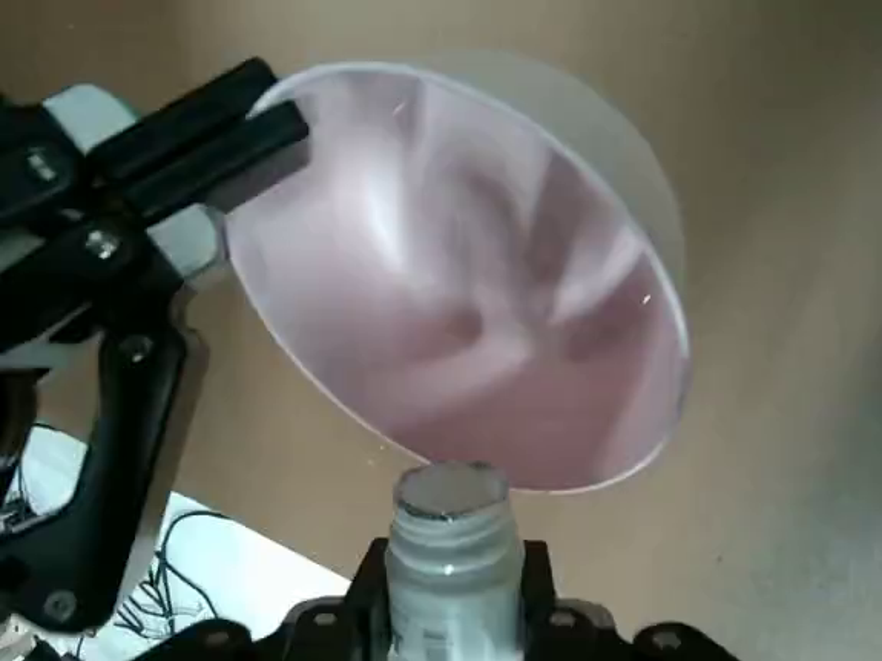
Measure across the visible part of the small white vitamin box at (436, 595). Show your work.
Real size ≈ 2.9 cm
Endpoints: (388, 595), (520, 595)
Apparent size = 520 - 388 = 132 px
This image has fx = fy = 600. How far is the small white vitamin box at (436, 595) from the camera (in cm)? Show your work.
Distance = focal length * real size / apparent size = 600 * 2.9 / 132 = 13.2 cm
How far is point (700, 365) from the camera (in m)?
0.38
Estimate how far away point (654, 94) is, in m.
0.33
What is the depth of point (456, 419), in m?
0.21
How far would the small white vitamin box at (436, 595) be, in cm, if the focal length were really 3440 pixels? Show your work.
Distance = focal length * real size / apparent size = 3440 * 2.9 / 132 = 75.6 cm
